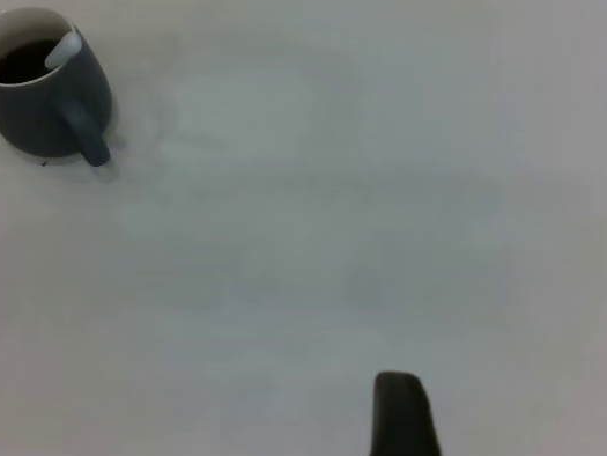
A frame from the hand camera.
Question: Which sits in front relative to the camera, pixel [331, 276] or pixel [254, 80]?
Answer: pixel [331, 276]

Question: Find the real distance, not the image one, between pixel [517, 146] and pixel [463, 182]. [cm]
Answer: ~6.1 cm

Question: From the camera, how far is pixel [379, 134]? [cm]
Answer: ~60.4 cm

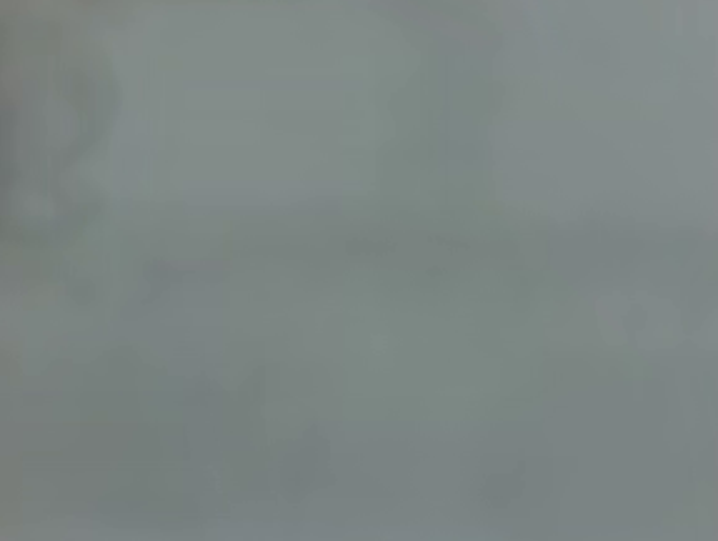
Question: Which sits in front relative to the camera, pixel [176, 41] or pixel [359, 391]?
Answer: pixel [359, 391]

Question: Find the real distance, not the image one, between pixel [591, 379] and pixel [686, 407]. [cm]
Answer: ~3.5 cm

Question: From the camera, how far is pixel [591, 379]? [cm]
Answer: ~55.0 cm

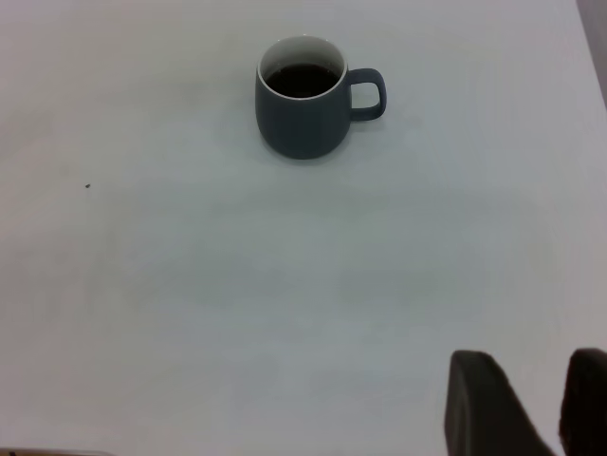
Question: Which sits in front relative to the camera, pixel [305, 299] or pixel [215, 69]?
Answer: pixel [305, 299]

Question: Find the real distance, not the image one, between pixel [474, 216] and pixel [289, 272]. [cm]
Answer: ~19.2 cm

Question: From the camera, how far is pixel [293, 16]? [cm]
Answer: ~70.9 cm

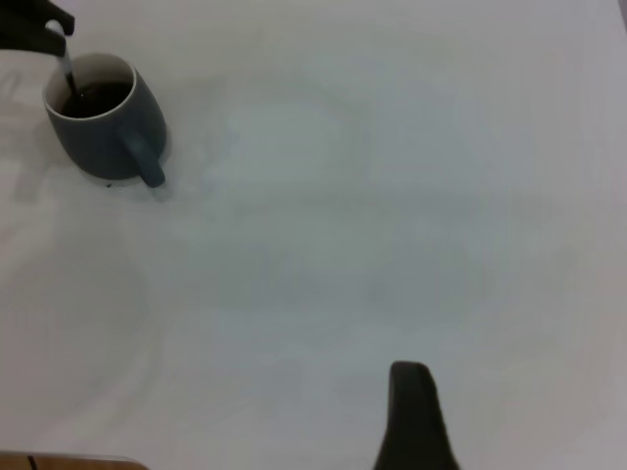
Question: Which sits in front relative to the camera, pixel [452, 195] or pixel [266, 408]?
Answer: pixel [266, 408]

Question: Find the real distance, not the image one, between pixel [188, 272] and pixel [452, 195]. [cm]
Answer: ~26.2 cm

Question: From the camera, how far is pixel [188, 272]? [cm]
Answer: ~54.3 cm

